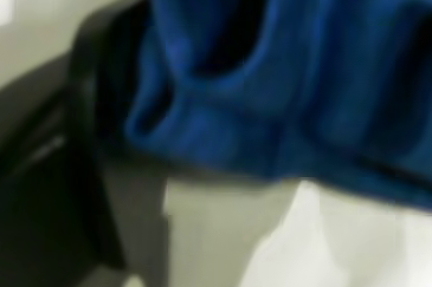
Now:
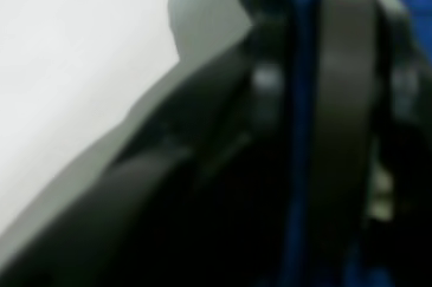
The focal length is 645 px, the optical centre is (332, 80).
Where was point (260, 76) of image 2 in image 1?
moved
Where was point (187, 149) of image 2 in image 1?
on the gripper
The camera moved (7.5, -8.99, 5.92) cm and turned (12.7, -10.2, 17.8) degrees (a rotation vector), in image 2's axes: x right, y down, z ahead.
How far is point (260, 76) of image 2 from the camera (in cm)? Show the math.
In image 1: it moved, so can't triangulate
Estimated depth ≈ 9.5 cm
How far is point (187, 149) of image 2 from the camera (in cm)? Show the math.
In image 1: it moves with the camera, so can't triangulate
Estimated depth ≈ 8.2 cm
